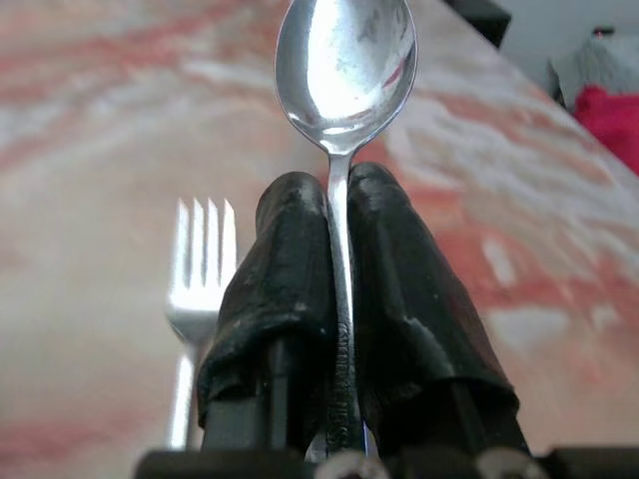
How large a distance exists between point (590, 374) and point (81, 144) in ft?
0.904

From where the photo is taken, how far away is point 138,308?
0.157 m

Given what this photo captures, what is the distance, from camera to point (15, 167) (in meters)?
0.213

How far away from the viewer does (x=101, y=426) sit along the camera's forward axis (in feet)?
0.415

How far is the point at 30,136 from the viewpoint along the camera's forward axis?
233mm

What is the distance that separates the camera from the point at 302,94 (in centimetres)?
11.9

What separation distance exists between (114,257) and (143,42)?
24.1 cm

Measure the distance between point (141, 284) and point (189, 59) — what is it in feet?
0.729

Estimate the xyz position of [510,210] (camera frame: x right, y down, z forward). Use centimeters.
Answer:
(10.3, -1.6, 21.8)

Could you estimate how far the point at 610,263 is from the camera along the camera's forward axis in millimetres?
195

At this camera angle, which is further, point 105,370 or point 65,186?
point 65,186

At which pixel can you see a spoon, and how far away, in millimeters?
[345,74], 117 millimeters

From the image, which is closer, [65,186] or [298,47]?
[298,47]

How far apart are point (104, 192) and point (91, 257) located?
4.5 cm

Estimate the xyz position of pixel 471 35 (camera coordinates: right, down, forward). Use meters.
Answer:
(0.147, -0.200, 0.392)

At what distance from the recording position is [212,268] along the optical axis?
0.557 ft

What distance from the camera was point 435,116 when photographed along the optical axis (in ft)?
0.924

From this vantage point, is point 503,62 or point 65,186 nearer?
point 65,186
